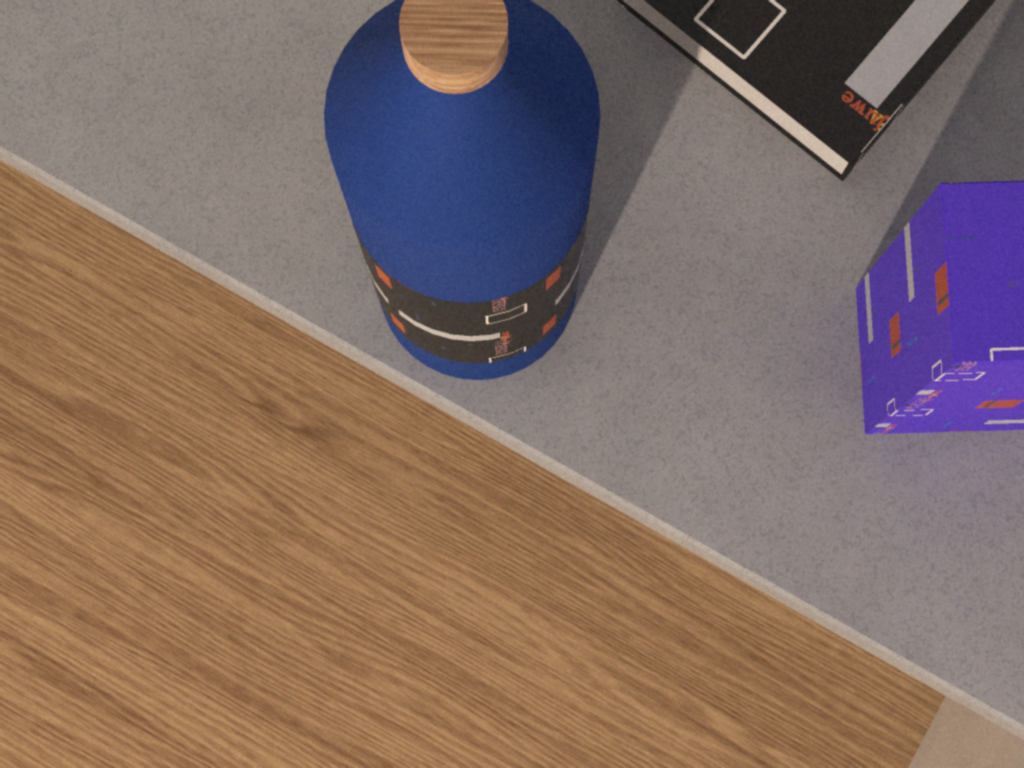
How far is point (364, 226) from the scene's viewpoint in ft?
1.974

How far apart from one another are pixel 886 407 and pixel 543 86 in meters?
0.268

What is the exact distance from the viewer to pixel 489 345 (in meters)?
0.725

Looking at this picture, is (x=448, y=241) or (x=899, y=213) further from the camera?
(x=899, y=213)

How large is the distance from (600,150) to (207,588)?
2.290 feet

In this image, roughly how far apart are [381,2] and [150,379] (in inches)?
26.17

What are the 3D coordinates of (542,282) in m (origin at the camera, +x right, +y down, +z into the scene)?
(0.011, -0.036, 0.654)

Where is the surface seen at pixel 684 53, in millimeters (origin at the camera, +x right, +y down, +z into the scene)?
(78, -150, 824)

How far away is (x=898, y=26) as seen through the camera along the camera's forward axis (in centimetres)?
80.1

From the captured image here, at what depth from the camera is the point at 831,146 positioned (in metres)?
0.791

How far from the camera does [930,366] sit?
667mm

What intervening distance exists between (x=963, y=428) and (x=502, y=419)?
0.199 meters

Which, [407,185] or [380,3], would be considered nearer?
[407,185]

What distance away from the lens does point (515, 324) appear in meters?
0.699

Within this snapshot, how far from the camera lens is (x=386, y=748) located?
4.532 ft

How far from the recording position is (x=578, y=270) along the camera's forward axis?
2.396 ft

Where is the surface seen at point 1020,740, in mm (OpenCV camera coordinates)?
(313, 220, 1121)

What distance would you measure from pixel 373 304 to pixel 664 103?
16.0cm

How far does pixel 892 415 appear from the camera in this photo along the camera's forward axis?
742 mm

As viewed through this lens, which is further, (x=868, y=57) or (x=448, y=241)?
(x=868, y=57)

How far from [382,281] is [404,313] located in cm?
3.0
